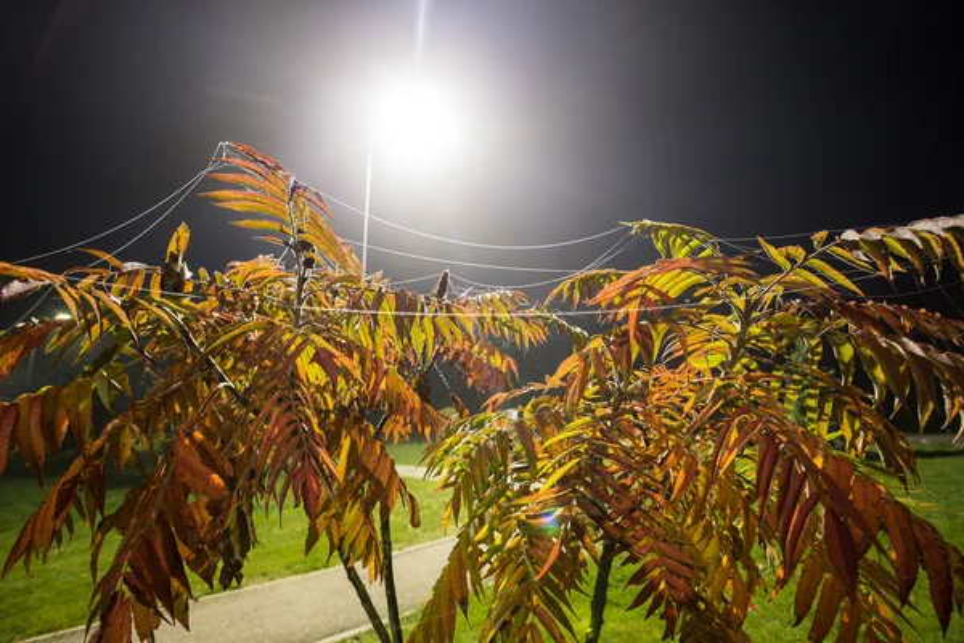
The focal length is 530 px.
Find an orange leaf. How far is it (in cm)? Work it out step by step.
Location: (935, 569)
Endpoints: (924, 521), (947, 632)
Span in the image = √((947 − 924)² + (632 − 521)²) = 113 px
True span ≈ 10.0 cm
Distance = focal length × true span ÷ span in the image = 530 × 10.0 ÷ 113 = 46.9 cm
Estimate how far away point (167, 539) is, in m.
0.494
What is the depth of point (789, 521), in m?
0.449
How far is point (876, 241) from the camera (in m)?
0.545
